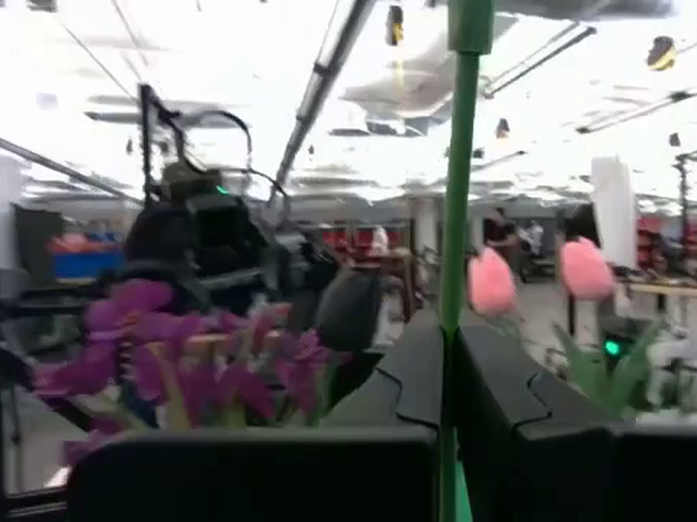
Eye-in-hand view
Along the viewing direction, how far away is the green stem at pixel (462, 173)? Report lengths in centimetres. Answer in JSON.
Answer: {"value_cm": 9}
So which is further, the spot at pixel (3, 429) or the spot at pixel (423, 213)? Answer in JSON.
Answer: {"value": "spot at pixel (423, 213)"}
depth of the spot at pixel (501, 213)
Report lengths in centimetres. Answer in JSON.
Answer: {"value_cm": 549}
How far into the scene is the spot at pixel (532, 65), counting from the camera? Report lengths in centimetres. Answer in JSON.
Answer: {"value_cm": 414}
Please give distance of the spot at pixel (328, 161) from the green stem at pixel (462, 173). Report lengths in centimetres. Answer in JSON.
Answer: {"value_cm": 561}
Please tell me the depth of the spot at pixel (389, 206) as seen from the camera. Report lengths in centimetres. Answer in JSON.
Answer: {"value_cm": 560}
